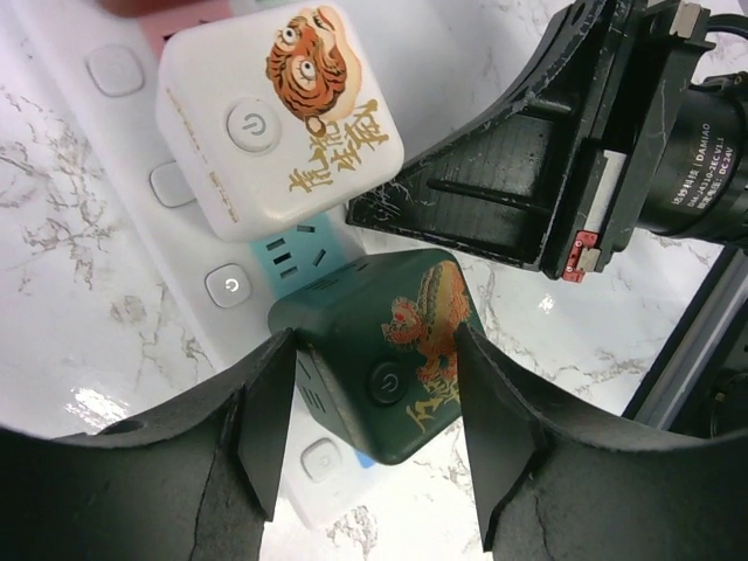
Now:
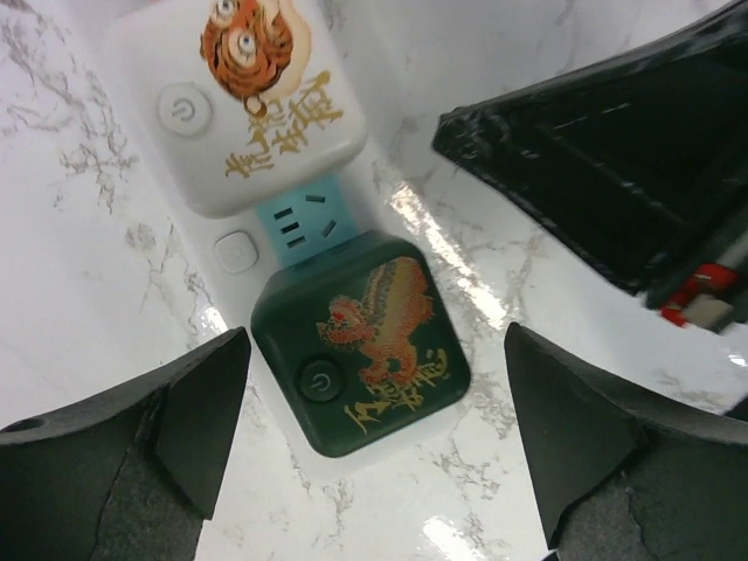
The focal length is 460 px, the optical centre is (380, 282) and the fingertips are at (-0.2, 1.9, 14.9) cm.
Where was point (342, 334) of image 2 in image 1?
[402, 334]
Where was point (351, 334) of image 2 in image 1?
[409, 334]
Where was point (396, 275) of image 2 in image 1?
[442, 277]
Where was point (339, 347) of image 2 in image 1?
[400, 347]
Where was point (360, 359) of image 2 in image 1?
[417, 358]
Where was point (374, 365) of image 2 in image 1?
[429, 363]
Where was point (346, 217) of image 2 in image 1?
[335, 246]
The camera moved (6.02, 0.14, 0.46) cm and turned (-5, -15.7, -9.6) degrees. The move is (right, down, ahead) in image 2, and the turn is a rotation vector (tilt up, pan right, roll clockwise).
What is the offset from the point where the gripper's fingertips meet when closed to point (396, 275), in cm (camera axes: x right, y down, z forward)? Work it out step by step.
In image 1: (442, 277)
Lens distortion: small
Without the rotation = (442, 277) rotated by (5, 15.7, 9.6) degrees = (582, 257)
Disparity in x = 582 - 396 = 186 px
Pixels from centre = 582 - 380 = 202 px
Depth = (focal length * move right - pixels from centre * move ahead) / disparity = (460 * 6.02 - 202 * 0.46) / 186 = (2769.2 - 92.92) / 186 = 2676.28 / 186 = 14.4 cm
Right of the camera = (x - centre x) * depth / focal length = (396 - 380) * 14.4 / 460 = 0.5 cm
Down from the camera = (y - centre y) * depth / focal length = (275 - 282) * 14.4 / 460 = -0.2 cm
Offset = (right, down, depth) - fingertips = (0.5, -0.2, 14.4) - (-0.2, 1.9, 14.9) = (0.7, -2.1, -0.5) cm
Between the fingers? maybe
